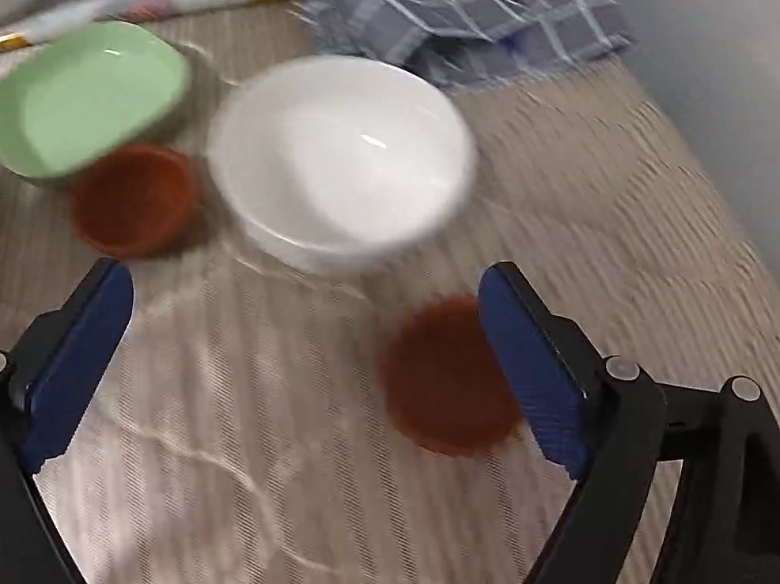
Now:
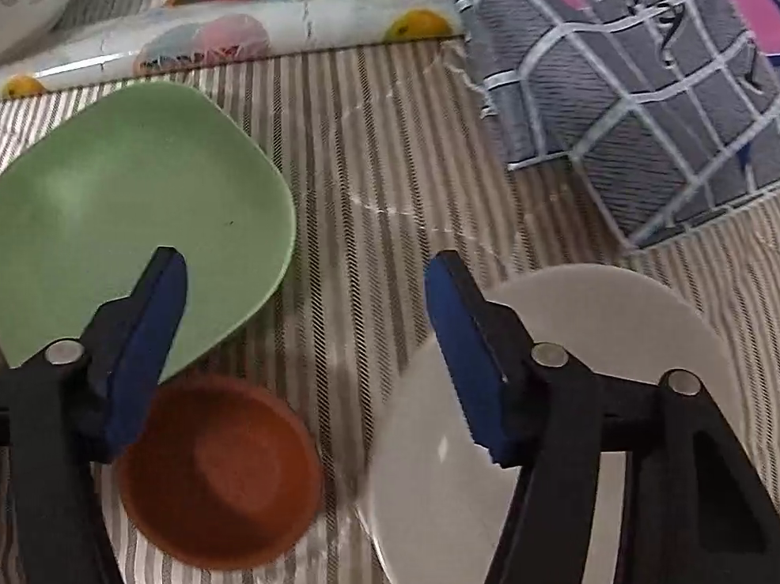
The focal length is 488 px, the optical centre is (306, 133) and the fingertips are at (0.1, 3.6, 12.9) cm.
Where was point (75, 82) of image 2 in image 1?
[47, 36]
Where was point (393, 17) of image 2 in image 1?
out of view
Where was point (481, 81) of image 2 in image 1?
[309, 15]
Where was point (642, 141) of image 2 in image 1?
[410, 31]
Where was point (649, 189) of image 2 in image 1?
[418, 58]
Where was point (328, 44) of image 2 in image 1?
[215, 4]
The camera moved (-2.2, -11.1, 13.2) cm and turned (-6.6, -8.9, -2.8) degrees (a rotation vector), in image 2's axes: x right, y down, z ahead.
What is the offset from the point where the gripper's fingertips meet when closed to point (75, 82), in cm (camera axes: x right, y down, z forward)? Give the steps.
Same point in image 1: (47, 36)
Lens distortion: too large to triangulate
Estimated depth ≈ 27.6 cm
Right of the camera ≈ -14.3 cm
Down from the camera ≈ -3.2 cm
Offset = (right, down, depth) − fingertips = (-14.3, -3.2, 27.6) − (0.1, 3.6, 12.9) = (-14.4, -6.8, 14.7) cm
Is that point where the fingertips would close? no
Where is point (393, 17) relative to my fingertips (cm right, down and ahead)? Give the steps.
Same point in image 1: out of view, so can't triangulate
Estimated depth ≈ 25.8 cm
Right of the camera ≈ 4.7 cm
Down from the camera ≈ -6.3 cm
Offset = (right, down, depth) − fingertips = (4.7, -6.3, 25.8) − (0.1, 3.6, 12.9) = (4.6, -9.9, 12.9) cm
Is that point where the fingertips would close? no
